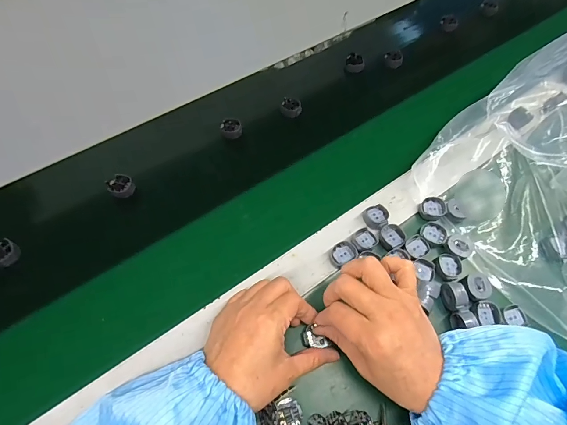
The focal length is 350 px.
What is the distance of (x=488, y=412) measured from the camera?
0.776ft

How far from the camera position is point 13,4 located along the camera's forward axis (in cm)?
47.9

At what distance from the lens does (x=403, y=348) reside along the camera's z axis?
262 mm

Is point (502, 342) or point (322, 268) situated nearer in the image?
point (502, 342)

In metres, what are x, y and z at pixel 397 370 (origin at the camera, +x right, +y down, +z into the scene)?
(0.088, 0.122, 0.262)

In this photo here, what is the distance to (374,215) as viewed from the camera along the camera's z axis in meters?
0.395

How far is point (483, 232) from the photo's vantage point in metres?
0.397

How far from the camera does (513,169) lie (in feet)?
1.428

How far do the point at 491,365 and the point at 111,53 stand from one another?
684 millimetres

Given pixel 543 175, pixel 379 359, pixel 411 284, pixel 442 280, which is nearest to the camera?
pixel 379 359

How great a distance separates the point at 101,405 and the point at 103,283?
14.3 centimetres

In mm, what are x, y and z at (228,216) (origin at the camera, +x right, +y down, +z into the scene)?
(-65, 5, 412)

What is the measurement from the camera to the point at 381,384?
276 mm

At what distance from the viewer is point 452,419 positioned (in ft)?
0.823

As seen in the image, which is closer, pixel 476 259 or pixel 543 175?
pixel 476 259

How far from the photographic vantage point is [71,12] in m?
0.529

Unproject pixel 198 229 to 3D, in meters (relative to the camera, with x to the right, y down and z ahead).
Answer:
(-0.098, 0.020, 0.404)

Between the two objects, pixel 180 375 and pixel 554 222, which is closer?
pixel 180 375

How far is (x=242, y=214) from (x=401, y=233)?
0.611 ft

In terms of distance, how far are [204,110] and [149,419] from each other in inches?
22.05

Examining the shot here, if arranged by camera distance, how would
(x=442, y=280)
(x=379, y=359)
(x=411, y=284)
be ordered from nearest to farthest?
(x=379, y=359) → (x=411, y=284) → (x=442, y=280)

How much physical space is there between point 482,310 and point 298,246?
0.205 metres

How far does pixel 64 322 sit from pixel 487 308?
463 mm
